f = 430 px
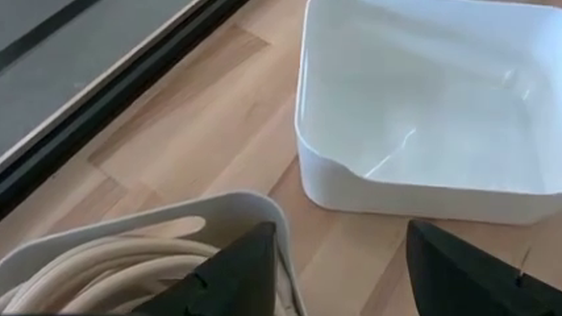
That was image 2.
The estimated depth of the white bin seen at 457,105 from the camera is 33.7 cm.
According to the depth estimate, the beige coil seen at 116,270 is 18.6 cm from the camera.
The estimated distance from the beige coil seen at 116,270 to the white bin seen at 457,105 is 27.6 cm.
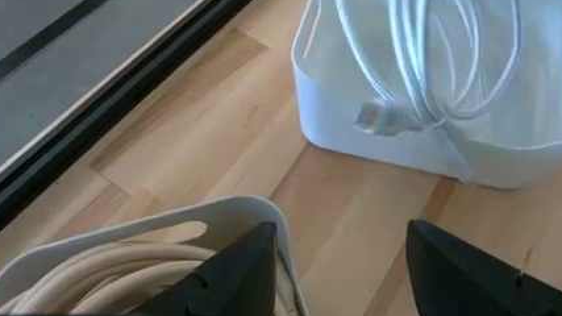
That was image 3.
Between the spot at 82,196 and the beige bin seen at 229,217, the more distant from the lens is the spot at 82,196.
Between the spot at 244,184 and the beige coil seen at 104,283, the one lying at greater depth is the spot at 244,184.
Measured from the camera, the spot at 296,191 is 30.5 cm away.
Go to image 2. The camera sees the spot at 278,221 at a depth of 21.2 cm.
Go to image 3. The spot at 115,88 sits 34.1 cm from the camera.
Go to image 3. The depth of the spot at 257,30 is 38.8 cm.
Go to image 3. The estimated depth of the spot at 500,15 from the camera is 31.6 cm.
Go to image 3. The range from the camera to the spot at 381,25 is 33.5 cm.
